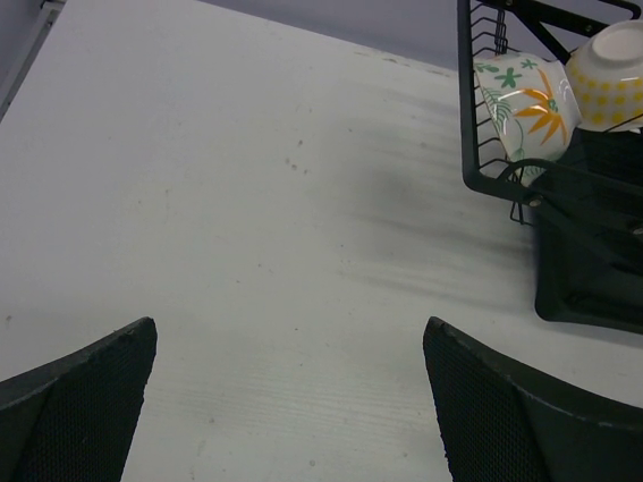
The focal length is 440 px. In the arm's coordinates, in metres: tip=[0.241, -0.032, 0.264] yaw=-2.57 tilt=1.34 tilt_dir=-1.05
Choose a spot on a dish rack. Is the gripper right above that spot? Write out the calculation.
Dish rack: pixel (594, 204)
Going straight down, the gripper lands at: (232, 445)
Offset right in the picture ≈ 0.253 m
Offset up in the picture ≈ 0.160 m
Picture right, in the arm's axes = (cos(yaw), sin(yaw)) = (cos(-2.57), sin(-2.57)) = (-0.841, -0.541)
Picture up, in the arm's axes = (-sin(yaw), cos(yaw)) = (0.541, -0.841)
Move = offset right × picture right + offset up × picture up = 0.253 × (-0.841, -0.541) + 0.160 × (0.541, -0.841) = (-0.126, -0.271) m
Goal = tip + move = (0.241, -0.032) + (-0.126, -0.271) = (0.115, -0.303) m
Distance to move = √((-0.126)² + (-0.271)²) = 0.299 m
Lined up (within 0.02 m)? 0.299 ≥ 0.02, so no
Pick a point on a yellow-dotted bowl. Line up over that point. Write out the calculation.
Yellow-dotted bowl: pixel (615, 70)
Going straight down, the gripper lands at: (232, 445)
Offset right in the picture ≈ 0.313 m
Offset up in the picture ≈ 0.310 m
Picture right, in the arm's axes = (cos(yaw), sin(yaw)) = (cos(-2.57), sin(-2.57)) = (-0.841, -0.541)
Picture up, in the arm's axes = (-sin(yaw), cos(yaw)) = (0.541, -0.841)
Move = offset right × picture right + offset up × picture up = 0.313 × (-0.841, -0.541) + 0.310 × (0.541, -0.841) = (-0.096, -0.430) m
Goal = tip + move = (0.241, -0.032) + (-0.096, -0.430) = (0.145, -0.462) m
Distance to move = √((-0.096)² + (-0.430)²) = 0.441 m
Already lined up (within 0.02 m)? 0.441 ≥ 0.02, so no
